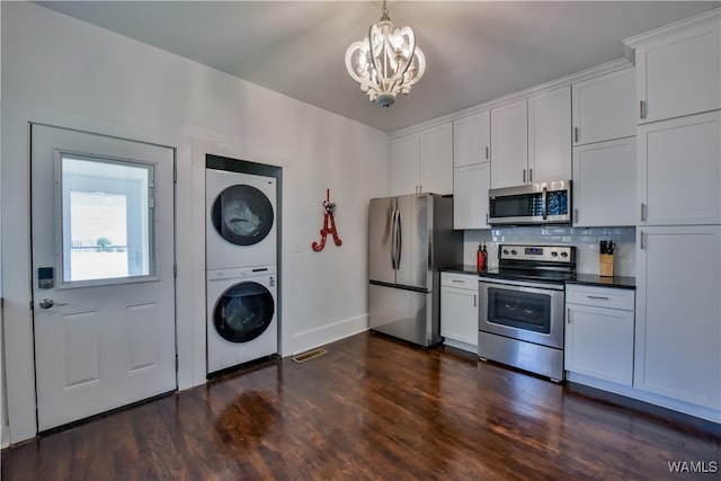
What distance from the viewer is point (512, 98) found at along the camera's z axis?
335cm

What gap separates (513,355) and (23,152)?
4160 millimetres

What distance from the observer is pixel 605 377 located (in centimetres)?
259

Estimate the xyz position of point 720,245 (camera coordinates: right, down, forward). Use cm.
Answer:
(245, 3, 212)

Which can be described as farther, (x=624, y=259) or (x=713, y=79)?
(x=624, y=259)

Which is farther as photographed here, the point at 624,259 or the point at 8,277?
the point at 624,259

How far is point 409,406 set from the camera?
7.95 feet

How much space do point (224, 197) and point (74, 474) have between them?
2.12 m

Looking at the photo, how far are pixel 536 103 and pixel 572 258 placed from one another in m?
1.63

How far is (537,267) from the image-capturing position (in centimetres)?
341

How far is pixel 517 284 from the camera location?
3051 mm

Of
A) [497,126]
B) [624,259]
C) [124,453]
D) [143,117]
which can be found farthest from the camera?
[497,126]

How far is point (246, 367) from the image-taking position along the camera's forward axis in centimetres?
311

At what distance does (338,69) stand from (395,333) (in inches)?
118

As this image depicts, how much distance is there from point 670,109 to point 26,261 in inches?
181

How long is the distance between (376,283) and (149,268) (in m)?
2.53

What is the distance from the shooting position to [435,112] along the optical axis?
12.5 feet

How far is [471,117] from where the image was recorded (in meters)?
3.70

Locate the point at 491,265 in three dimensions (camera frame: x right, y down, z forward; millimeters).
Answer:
(1621, 306, 3848)

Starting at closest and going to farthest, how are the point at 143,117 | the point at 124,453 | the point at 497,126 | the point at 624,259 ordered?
the point at 124,453
the point at 143,117
the point at 624,259
the point at 497,126

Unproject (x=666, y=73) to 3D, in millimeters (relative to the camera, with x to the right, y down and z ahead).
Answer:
(2285, -1245, 2326)

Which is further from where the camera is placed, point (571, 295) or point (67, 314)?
point (571, 295)

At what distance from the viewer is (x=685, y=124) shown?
2.26 metres
